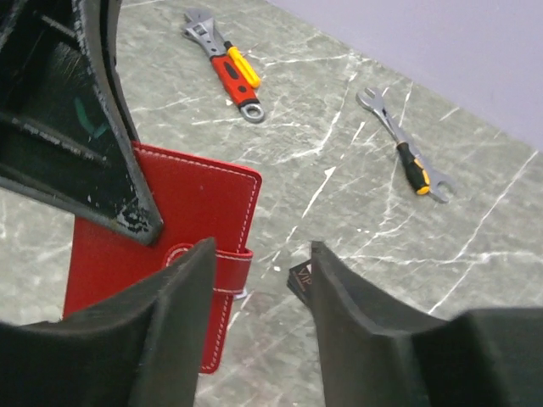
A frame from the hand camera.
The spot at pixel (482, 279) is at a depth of 46 cm.
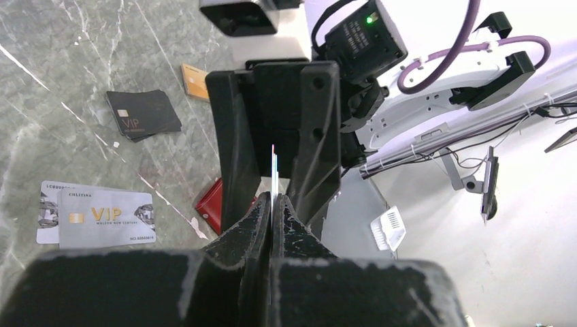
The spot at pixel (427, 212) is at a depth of 135 cm.
